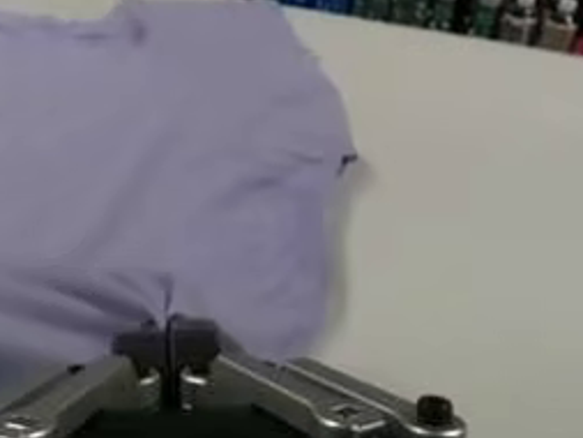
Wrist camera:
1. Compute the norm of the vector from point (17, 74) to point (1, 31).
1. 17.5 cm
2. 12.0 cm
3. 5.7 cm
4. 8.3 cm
4.
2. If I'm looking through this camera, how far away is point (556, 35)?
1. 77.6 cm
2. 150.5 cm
2.
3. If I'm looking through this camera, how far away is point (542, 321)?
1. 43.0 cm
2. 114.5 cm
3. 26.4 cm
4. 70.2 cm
1.
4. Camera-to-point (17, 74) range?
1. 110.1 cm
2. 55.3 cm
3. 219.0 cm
2.
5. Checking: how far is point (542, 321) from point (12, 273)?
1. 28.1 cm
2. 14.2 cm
1.
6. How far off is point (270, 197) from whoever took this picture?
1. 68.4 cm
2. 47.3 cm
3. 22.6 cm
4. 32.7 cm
2.
